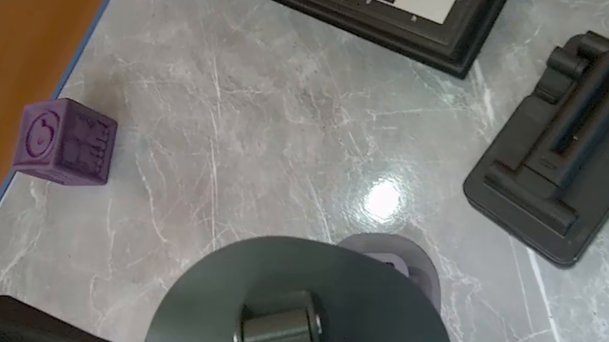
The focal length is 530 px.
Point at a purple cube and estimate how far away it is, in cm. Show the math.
Pixel: (65, 145)
Edges: (57, 182), (74, 102)
Size in the image = sqrt((74 - 57)**2 + (182 - 102)**2) = 82 px
True size ~ 6.3 cm
Depth = focal length * true size / size in the image = 530 * 6.3 / 82 = 40.7 cm
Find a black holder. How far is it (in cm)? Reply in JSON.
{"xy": [578, 142], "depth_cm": 27.3}
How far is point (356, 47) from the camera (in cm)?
38.5
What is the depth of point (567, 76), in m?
0.29
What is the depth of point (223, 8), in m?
0.45
